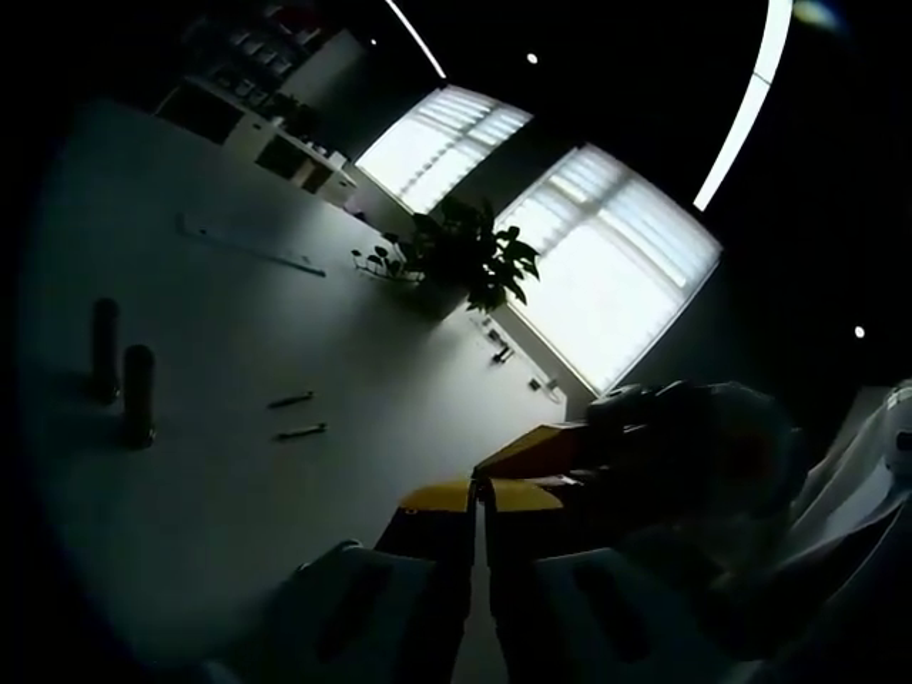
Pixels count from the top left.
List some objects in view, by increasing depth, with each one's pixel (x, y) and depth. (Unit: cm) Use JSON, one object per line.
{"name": "green potted plant", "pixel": [455, 257], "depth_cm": 80.5}
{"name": "window blind", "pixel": [619, 260], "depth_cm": 231.3}
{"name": "window blind", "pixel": [428, 151], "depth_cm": 308.9}

